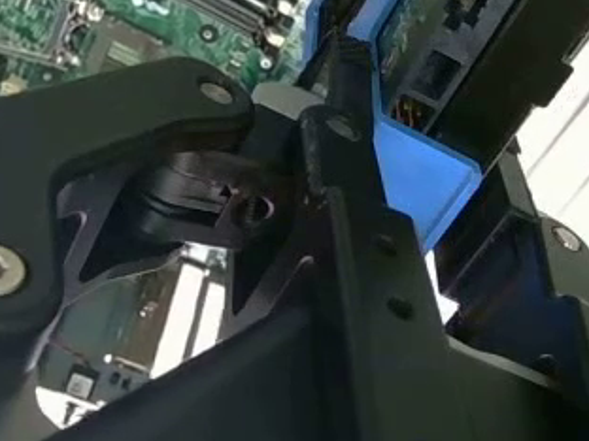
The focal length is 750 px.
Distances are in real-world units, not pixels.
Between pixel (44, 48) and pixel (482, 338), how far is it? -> A straight line from pixel (482, 338) to pixel (44, 48) would be 15.8 in long.
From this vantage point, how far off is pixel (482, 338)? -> The camera is separated from pixel (482, 338) by 4.8 in.
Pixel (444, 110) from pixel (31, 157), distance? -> The distance separating pixel (444, 110) and pixel (31, 157) is roughly 2.7 in.
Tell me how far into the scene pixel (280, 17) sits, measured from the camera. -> The estimated depth of pixel (280, 17) from the camera is 16.6 in.
